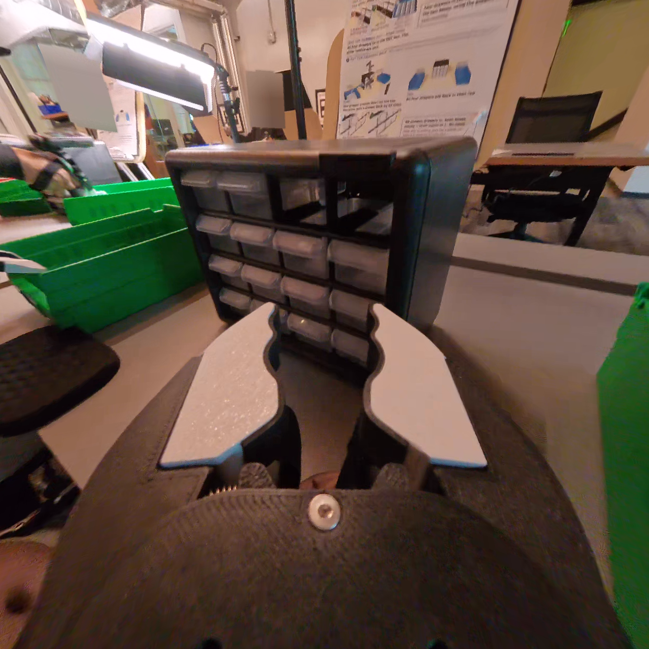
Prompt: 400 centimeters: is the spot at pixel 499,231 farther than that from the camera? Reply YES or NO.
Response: NO

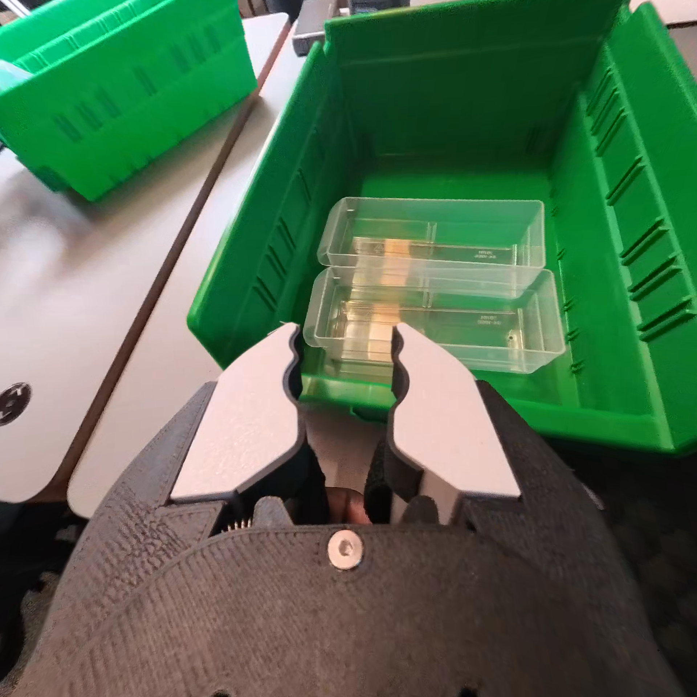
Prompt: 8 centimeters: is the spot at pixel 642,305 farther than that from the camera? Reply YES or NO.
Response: YES

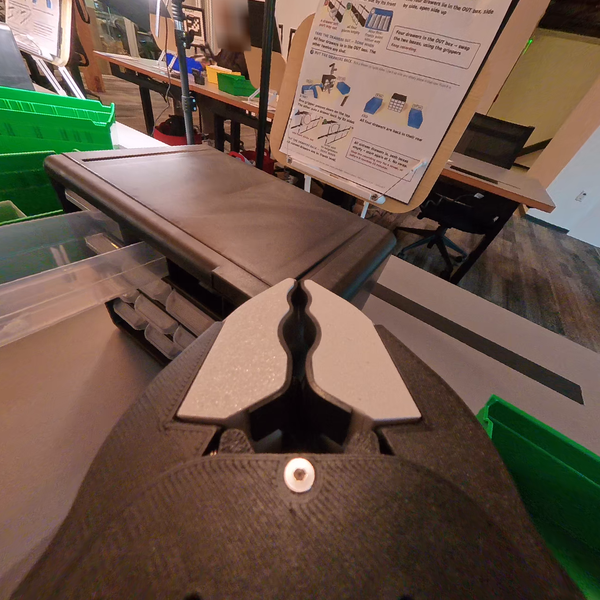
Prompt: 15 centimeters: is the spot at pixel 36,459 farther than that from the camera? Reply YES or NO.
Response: YES

